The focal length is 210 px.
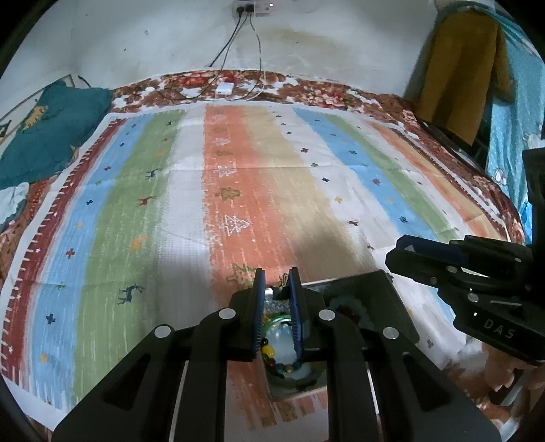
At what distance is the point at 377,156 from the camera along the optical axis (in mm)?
540

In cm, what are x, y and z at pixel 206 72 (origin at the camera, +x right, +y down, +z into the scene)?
(-33.9, -74.2, 77.6)

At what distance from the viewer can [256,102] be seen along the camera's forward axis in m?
0.690

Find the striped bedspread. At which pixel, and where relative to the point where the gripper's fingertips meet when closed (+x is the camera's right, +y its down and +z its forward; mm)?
[238,190], offset (-63, -92, 214)

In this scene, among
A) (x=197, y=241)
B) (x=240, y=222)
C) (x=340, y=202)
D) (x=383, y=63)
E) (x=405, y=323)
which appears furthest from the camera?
(x=383, y=63)

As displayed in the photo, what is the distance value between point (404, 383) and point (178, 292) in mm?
225

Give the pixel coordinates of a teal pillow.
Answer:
(47, 133)

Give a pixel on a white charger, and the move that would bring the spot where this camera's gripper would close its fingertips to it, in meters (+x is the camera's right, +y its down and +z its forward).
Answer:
(225, 89), offset (-0.217, -0.612, 0.607)

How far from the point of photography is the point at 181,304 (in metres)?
0.198

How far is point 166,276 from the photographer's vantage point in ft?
0.709

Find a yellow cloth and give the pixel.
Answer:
(456,65)

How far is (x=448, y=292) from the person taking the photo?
81mm

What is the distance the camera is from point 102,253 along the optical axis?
0.215m

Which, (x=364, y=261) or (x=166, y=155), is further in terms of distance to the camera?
(x=166, y=155)

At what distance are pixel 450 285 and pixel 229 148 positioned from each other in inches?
17.95

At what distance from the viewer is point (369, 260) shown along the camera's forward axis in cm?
27.9

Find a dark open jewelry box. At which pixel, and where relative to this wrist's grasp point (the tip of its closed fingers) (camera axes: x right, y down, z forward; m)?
(392, 306), offset (0.116, 0.047, 0.045)

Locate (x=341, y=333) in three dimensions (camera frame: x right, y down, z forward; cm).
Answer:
(2.3, 3.9, 6.6)

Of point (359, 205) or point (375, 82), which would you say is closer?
point (359, 205)

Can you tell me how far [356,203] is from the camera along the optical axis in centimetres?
37.0

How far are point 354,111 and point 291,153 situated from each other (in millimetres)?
645

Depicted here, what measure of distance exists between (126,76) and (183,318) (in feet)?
3.824
